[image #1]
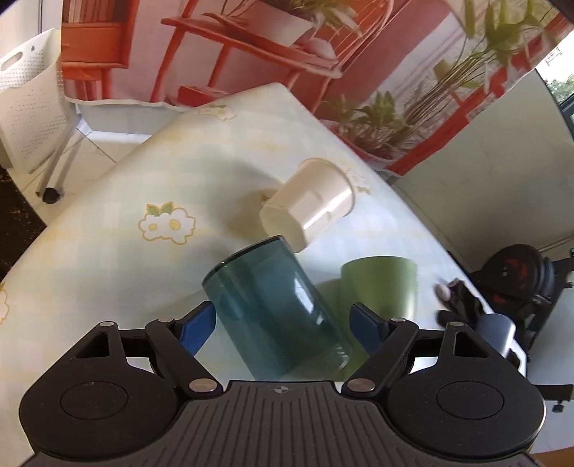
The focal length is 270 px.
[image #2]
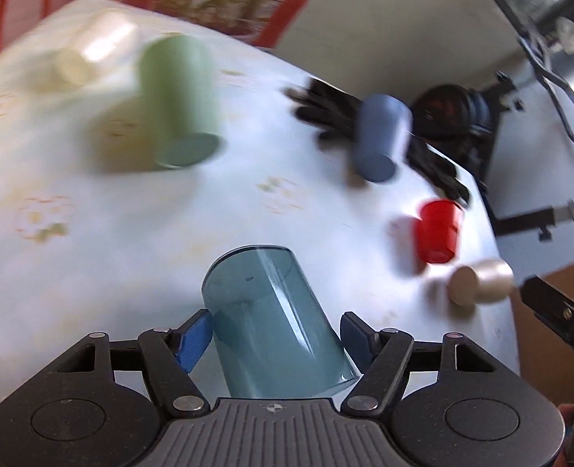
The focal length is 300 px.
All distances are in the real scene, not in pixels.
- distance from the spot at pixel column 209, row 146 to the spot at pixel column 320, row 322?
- The real-world distance between the spot at pixel column 209, row 146 and the spot at pixel column 320, row 322 is approximately 148 millimeters.
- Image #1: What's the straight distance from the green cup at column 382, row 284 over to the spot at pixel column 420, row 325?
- Measured in 3D, the distance from the green cup at column 382, row 284 to the spot at pixel column 420, row 325 is 140 millimeters.
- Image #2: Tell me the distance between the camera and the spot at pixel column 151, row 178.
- From the lens, the spot at pixel column 151, row 178 is about 203 millimeters away.
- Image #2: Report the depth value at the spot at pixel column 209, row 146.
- Along the camera's viewing axis, the spot at pixel column 209, row 146 is 207 millimeters out.
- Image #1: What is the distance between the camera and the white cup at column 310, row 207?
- The camera's distance to the white cup at column 310, row 207 comes out to 197 millimeters.
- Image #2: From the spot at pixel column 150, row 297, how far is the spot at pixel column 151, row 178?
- From the spot at pixel column 150, row 297 to the spot at pixel column 151, row 178 it is 90 millimeters.
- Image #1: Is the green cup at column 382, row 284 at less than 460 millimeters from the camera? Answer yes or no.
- Yes
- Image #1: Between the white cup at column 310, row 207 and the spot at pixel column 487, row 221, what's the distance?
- The estimated distance from the spot at pixel column 487, row 221 to the white cup at column 310, row 207 is 1392 millimeters.
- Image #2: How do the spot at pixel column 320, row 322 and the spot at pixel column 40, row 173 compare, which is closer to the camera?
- Out of the spot at pixel column 320, row 322 and the spot at pixel column 40, row 173, closest to the camera is the spot at pixel column 320, row 322.
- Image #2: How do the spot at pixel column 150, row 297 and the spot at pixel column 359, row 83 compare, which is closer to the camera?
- Of the spot at pixel column 150, row 297 and the spot at pixel column 359, row 83, the camera is closer to the spot at pixel column 150, row 297.
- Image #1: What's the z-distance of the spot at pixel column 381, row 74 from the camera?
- The spot at pixel column 381, row 74 appears at a camera distance of 556 millimeters.
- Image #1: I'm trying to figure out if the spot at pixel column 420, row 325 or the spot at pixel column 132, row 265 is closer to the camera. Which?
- Of the spot at pixel column 420, row 325 and the spot at pixel column 132, row 265, the shallower in depth is the spot at pixel column 132, row 265.
